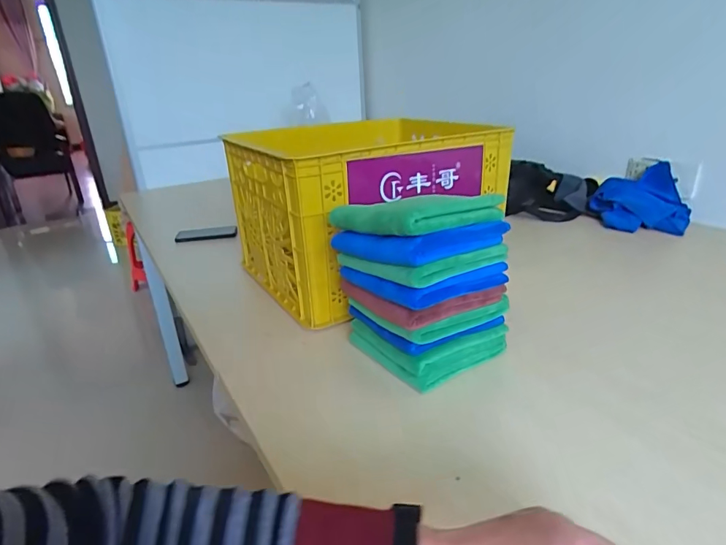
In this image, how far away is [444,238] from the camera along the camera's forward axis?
0.545m

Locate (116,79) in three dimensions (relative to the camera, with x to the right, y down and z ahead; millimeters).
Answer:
(-980, -765, 1793)

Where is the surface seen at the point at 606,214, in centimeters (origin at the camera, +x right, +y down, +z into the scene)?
(68.4, -16.3, 126.8)

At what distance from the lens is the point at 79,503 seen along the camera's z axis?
26.8 cm

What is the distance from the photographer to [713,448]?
48.7cm

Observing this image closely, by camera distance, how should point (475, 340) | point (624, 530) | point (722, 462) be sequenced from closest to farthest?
1. point (624, 530)
2. point (722, 462)
3. point (475, 340)

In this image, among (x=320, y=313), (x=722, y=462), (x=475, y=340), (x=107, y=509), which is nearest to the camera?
(x=107, y=509)

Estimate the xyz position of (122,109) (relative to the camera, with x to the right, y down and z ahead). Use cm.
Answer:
(-99.5, -67.2, 186.7)

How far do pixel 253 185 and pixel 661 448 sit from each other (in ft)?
2.530

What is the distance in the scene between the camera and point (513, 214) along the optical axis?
4.654ft

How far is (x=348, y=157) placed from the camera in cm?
71.7

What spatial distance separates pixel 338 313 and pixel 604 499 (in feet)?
1.560

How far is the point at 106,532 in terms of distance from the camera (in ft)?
0.863

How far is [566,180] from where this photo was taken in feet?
4.705

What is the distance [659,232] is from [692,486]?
90.4 cm

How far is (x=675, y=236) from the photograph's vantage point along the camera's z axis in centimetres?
114.8

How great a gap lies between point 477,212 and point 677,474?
1.150ft

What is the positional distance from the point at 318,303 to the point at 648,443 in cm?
50.6

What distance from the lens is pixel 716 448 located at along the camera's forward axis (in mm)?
487

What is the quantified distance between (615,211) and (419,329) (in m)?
0.980

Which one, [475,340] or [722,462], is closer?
[722,462]

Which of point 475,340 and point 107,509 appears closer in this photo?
point 107,509

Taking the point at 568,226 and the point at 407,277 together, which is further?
the point at 568,226
